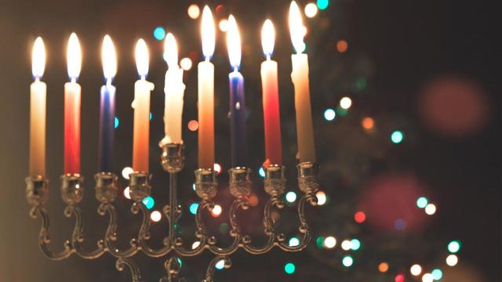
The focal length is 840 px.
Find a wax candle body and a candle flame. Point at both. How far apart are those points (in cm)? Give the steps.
Wax candle body: pixel (303, 108), depth: about 52.5 cm
Candle flame: pixel (208, 33), depth: about 54.0 cm
Gap in the image plane: about 7.7 cm
Depth gap = 54.0 - 52.5 = 1.5 cm
Total distance = sqrt(gap in the image plane^2 + depth gap^2) = sqrt(7.7^2 + 1.5^2) = 7.8 cm
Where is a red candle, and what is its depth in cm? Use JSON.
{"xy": [270, 98], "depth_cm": 53.1}
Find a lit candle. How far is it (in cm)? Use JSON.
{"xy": [207, 92], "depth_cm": 52.9}
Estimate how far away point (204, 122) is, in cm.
52.4
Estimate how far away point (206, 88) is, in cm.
52.9
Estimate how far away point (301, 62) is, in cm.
53.3
